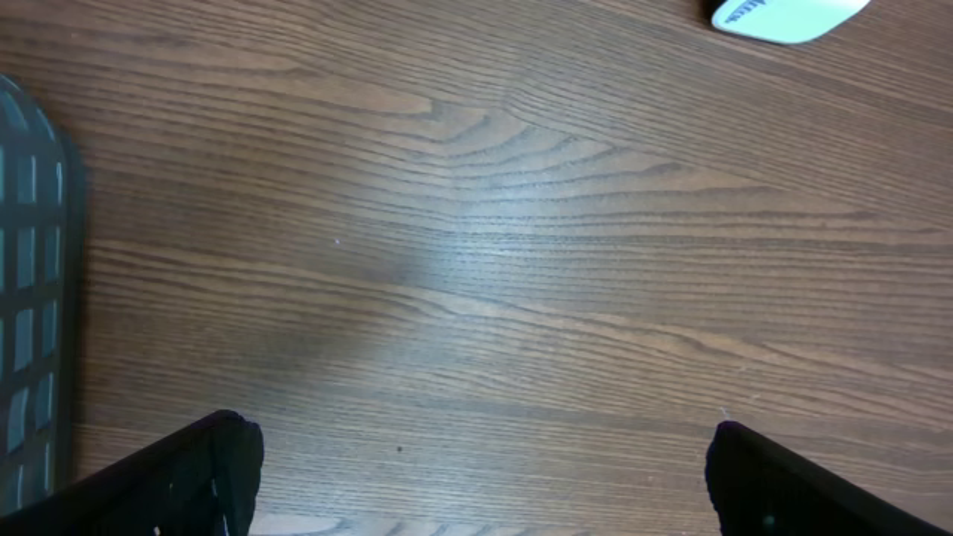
- Should the TCP slide left or right to align with the grey slatted basket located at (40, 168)?
- left
- What's the remaining forward stroke to the grey slatted basket? Roughly is fine.
- 148 mm
- Wrist camera view: which way, up or down, to aim the gripper at the grey slatted basket?
- up
